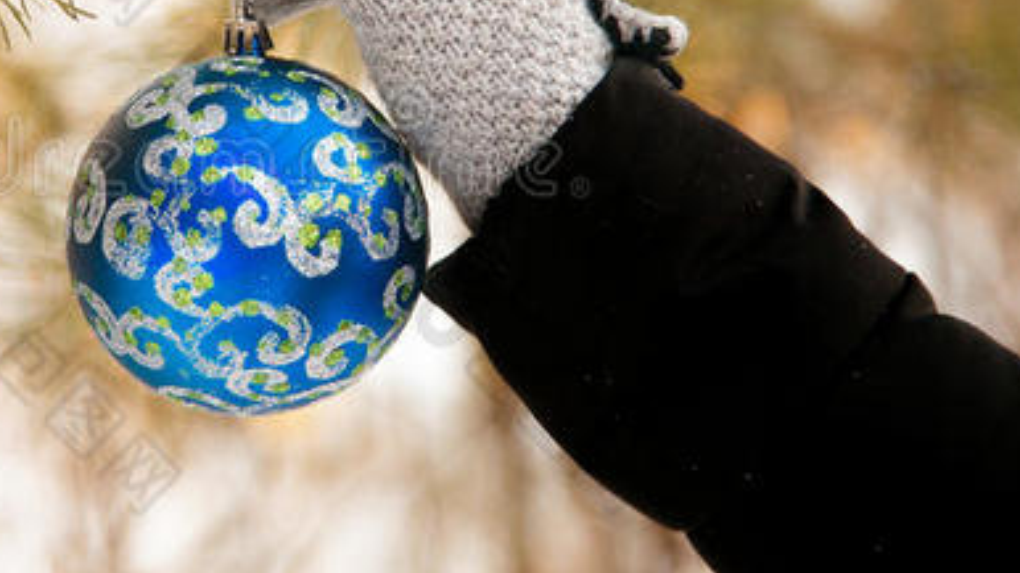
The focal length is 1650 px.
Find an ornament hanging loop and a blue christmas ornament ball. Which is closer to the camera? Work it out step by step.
Ornament hanging loop: pixel (247, 22), depth ≈ 39.2 cm
Blue christmas ornament ball: pixel (247, 233), depth ≈ 34.9 cm
Comparison: 34.9 < 39.2
Closer to the camera: blue christmas ornament ball
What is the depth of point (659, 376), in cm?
35.7
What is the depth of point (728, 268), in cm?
35.3
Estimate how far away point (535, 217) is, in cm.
36.0
